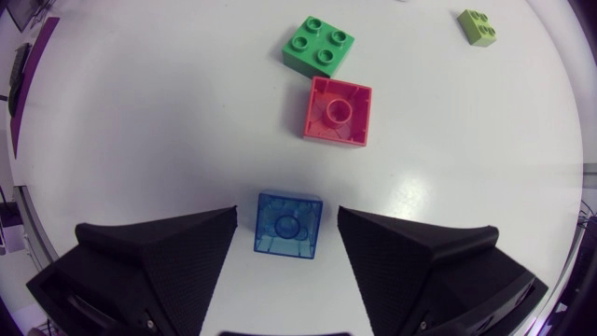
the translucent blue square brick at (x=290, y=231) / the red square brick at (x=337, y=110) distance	6.7 cm
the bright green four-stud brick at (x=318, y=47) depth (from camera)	10.7 cm
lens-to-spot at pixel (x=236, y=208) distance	12.4 cm
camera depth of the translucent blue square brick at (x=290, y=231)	10.3 cm
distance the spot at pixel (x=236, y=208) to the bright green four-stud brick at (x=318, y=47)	10.6 cm
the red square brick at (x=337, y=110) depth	10.9 cm
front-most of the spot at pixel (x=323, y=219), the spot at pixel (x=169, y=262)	the spot at pixel (x=169, y=262)
